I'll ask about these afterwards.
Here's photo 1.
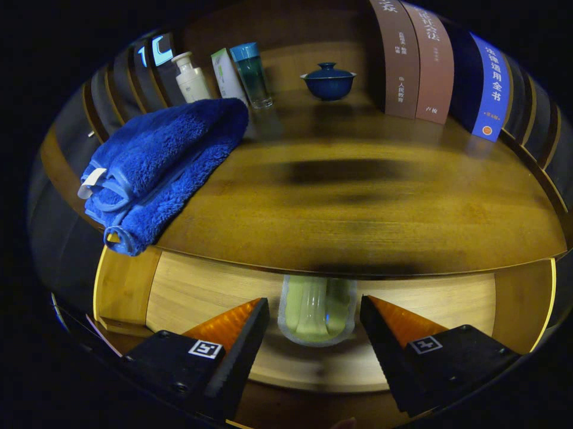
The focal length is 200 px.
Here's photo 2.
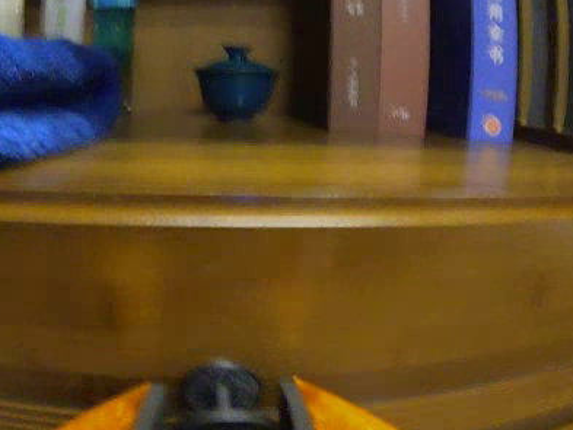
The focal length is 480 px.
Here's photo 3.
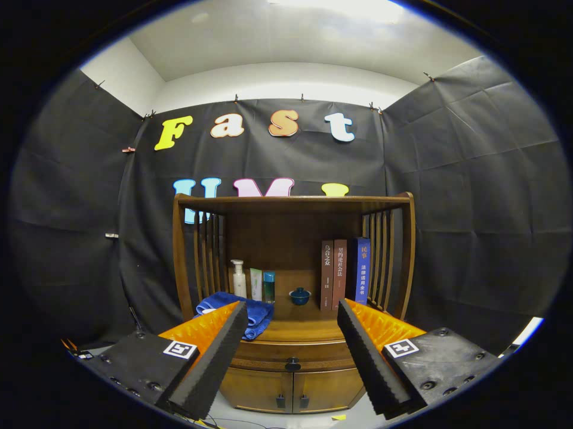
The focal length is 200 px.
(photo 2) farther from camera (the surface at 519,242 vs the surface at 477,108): surface at 477,108
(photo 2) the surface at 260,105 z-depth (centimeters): 38
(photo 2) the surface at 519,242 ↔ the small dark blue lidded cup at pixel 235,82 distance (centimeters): 27
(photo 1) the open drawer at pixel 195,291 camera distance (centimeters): 22
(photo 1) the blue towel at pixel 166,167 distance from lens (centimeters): 12
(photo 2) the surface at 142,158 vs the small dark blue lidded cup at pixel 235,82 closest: surface at 142,158
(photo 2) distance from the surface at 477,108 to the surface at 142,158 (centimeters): 25
